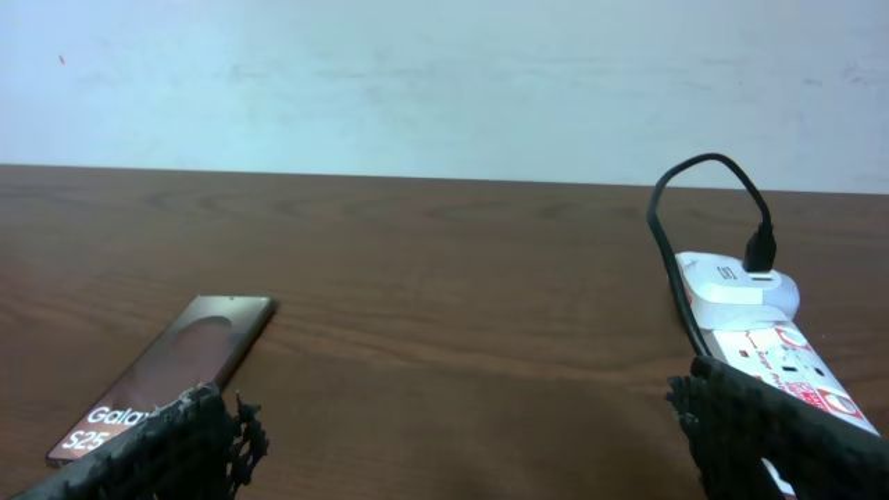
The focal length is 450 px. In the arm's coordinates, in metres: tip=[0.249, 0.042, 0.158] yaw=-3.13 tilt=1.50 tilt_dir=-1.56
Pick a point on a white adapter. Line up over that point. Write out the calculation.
White adapter: at (745, 303)
Spot straight below the gripper: below the picture
Error right in the picture ~ 0.199 m
Error up in the picture ~ 0.176 m
Picture right, in the arm's axes = (cos(yaw), sin(yaw)) = (cos(-3.13), sin(-3.13)) = (-1.000, -0.012)
Picture up, in the arm's axes = (-sin(yaw), cos(yaw)) = (0.012, -1.000)
Move = error right * picture right + error up * picture up = 0.199 * (-1.000, -0.012) + 0.176 * (0.012, -1.000) = (-0.197, -0.178) m
Target = tip + move = (0.249, 0.042) + (-0.197, -0.178) = (0.052, -0.136) m
Distance to move = sqrt((-0.197)**2 + (-0.178)**2) = 0.266 m
Lined up to begin with (within 0.02 m)? 0.266 >= 0.02, so no
